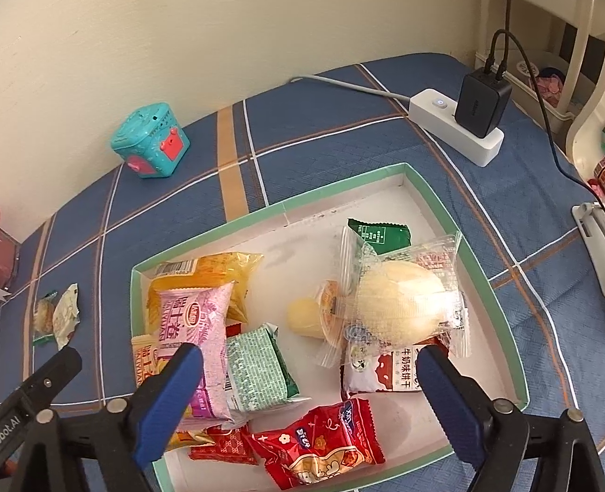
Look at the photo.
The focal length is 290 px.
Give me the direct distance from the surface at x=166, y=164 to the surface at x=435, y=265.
About 0.342 m.

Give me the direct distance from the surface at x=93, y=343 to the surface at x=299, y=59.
About 0.481 m.

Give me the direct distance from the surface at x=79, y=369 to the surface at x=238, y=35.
About 0.428 m.

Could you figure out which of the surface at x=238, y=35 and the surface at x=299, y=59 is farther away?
The surface at x=299, y=59.

